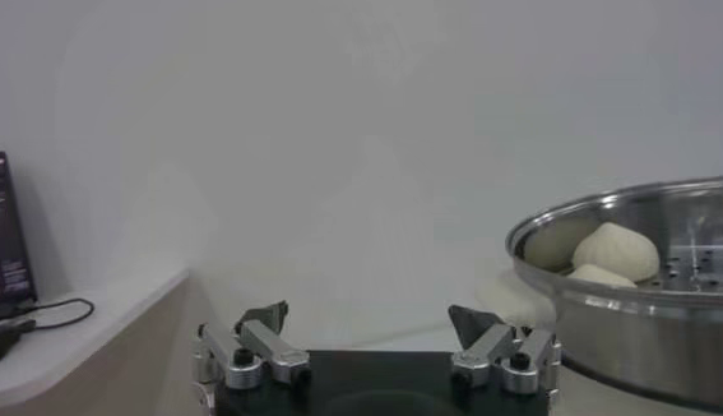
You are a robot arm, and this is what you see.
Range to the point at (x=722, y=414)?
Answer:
23.8 centimeters
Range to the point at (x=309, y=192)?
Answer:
69.0 centimeters
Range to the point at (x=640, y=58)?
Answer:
66.2 centimeters
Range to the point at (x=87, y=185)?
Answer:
69.2 centimeters
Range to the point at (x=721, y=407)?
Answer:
23.7 centimeters
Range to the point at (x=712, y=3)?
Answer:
65.1 centimeters
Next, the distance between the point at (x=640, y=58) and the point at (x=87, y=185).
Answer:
91.7 centimeters
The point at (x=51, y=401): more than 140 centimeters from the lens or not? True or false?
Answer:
false
